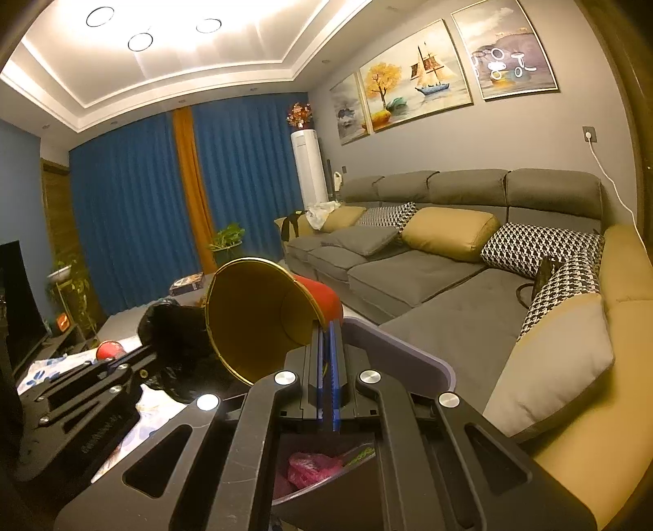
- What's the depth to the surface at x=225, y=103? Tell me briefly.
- Somewhere near 2.80 metres.
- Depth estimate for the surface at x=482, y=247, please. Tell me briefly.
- About 1.21 metres from the camera.
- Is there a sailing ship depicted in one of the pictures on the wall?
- Yes, a sailing ship is depicted in one of them.
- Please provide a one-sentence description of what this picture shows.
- A black gripper is seen in the foreground of a living room furnished with a large sectional seat, blue curtains and framed artwork.
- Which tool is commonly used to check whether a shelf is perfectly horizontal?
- A spirit level
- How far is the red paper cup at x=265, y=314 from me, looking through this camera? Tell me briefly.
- The depth is 0.16 metres.
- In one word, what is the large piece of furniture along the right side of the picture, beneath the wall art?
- Sofa
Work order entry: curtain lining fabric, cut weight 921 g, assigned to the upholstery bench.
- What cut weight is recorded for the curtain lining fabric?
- The recorded cut weight is 921 g.
